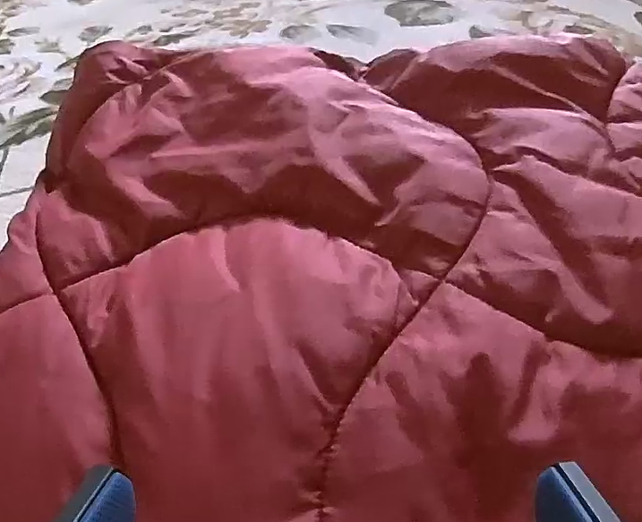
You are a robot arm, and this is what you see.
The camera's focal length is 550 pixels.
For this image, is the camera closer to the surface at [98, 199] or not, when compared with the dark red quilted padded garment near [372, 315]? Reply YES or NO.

NO.

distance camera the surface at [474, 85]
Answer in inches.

Approx. 11.6in.

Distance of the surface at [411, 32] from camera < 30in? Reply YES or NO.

YES.

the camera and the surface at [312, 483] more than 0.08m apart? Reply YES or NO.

YES.

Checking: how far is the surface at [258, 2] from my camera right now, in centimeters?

Approx. 64.6cm.

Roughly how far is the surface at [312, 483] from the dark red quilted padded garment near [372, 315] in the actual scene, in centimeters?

Approx. 6.5cm.

